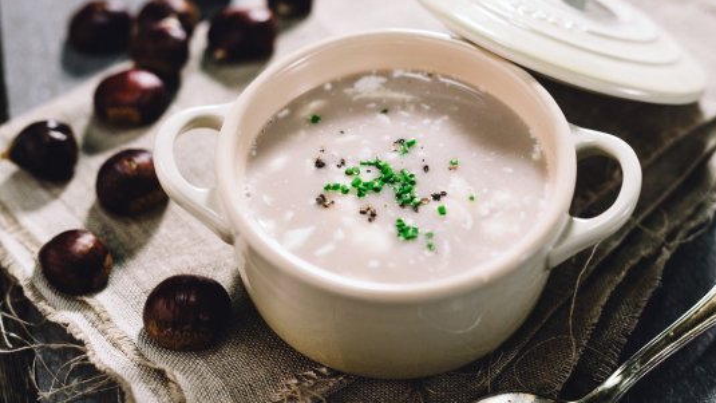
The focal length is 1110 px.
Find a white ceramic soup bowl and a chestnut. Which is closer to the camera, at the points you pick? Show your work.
White ceramic soup bowl: pixel (392, 307), depth ≈ 29.5 cm
Chestnut: pixel (186, 312), depth ≈ 33.3 cm
Comparison: 29.5 < 33.3
Closer to the camera: white ceramic soup bowl
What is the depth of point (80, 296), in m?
0.350
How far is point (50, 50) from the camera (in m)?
0.443
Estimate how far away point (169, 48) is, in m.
0.415
